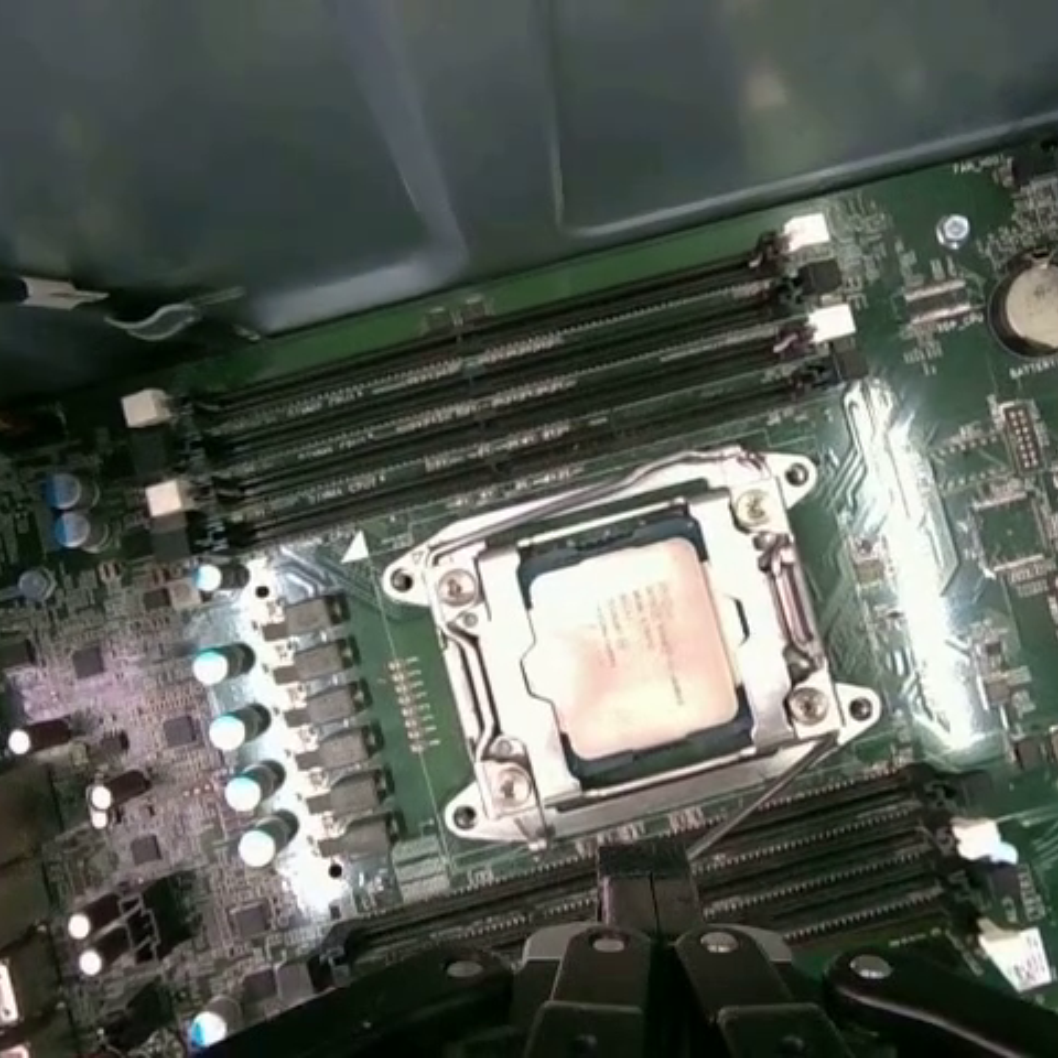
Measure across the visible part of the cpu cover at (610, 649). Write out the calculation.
Real size ~ 8.2 cm
Edge pixels: (454, 693), (807, 595)
Size in pixels = sqrt((807 - 454)**2 + (693 - 595)**2) = 366 px
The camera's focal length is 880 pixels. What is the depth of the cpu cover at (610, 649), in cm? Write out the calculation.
Depth = focal length * real size / size in pixels = 880 * 8.2 / 366 = 19.7 cm
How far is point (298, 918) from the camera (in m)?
0.199
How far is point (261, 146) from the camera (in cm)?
13.5
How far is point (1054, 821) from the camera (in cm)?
20.2
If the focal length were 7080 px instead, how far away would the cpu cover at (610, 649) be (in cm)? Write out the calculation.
Depth = focal length * real size / size in pixels = 7080 * 8.2 / 366 = 158.6 cm
